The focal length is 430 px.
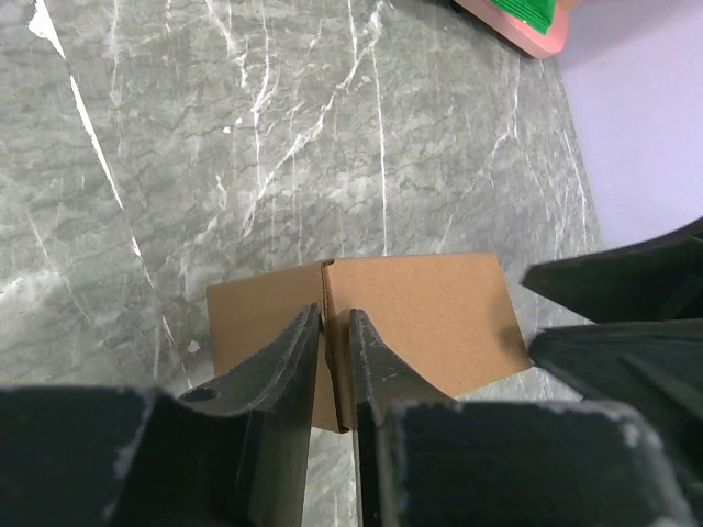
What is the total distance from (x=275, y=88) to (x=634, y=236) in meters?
0.580

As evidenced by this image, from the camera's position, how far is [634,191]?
60.0 centimetres

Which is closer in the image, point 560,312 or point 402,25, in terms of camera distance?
point 402,25

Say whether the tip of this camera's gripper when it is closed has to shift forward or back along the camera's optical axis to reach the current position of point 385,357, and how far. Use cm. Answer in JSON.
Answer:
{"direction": "back", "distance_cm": 5.2}

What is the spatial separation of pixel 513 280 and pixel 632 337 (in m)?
0.277

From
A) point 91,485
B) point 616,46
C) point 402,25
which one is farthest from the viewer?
point 616,46

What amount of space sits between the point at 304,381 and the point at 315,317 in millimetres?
31

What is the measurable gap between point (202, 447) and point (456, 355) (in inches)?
5.76

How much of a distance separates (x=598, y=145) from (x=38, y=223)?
670mm

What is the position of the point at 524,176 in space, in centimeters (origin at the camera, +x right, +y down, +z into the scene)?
(19.3, -10.0, 47.4)

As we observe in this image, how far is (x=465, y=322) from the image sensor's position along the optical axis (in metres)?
0.187

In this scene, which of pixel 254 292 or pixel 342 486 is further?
pixel 342 486

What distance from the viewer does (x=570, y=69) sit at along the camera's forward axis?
0.606 m

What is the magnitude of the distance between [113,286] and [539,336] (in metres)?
0.189

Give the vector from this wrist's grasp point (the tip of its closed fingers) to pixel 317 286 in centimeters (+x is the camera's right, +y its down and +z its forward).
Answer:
(-0.5, -1.1, 0.4)

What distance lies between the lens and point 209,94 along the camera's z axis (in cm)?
23.8

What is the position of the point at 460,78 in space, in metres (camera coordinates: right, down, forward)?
(0.107, -0.181, 0.412)

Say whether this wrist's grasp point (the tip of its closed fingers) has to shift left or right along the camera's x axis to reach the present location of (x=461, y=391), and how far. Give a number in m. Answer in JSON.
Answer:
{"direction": "right", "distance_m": 0.051}

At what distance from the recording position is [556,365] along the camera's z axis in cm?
17.6

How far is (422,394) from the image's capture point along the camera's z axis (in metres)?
0.077

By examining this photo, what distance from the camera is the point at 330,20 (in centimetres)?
30.7

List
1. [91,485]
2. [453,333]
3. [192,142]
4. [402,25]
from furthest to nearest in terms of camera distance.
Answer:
[402,25] > [192,142] > [453,333] > [91,485]

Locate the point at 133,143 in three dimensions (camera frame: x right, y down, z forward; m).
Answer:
(-0.106, -0.060, 0.209)

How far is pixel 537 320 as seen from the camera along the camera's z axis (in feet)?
1.491

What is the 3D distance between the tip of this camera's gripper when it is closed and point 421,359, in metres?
0.042

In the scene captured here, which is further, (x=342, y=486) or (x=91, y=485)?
(x=342, y=486)

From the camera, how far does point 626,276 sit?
0.754 feet
